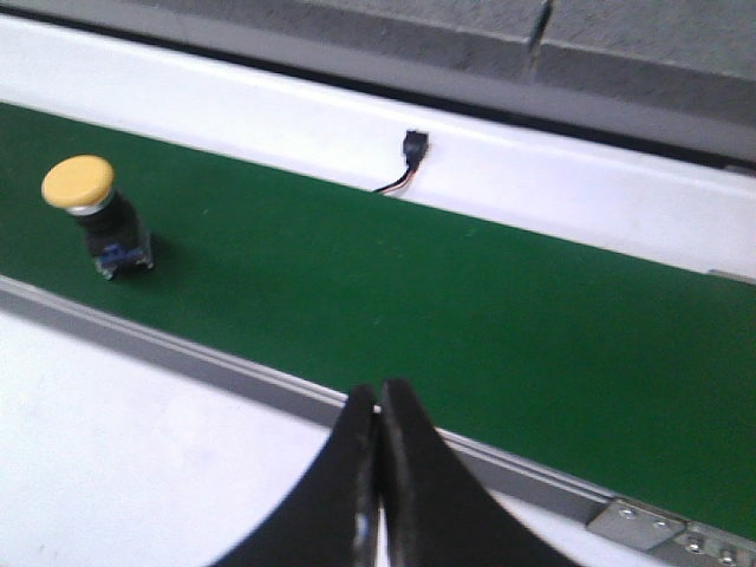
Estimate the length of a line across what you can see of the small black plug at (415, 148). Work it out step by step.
Physical span ≈ 3.5 cm
Edges: (415, 131), (415, 169)
Apparent span = 169 − 131 = 38 px
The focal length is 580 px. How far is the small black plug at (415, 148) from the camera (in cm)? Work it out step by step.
Depth = focal length × physical span / apparent span = 580 × 3.5 / 38 = 53.4 cm
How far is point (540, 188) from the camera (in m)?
0.487
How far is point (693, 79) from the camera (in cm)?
42.9
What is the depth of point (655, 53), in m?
0.434
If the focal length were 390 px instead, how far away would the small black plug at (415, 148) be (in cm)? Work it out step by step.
Depth = focal length × physical span / apparent span = 390 × 3.5 / 38 = 35.9 cm
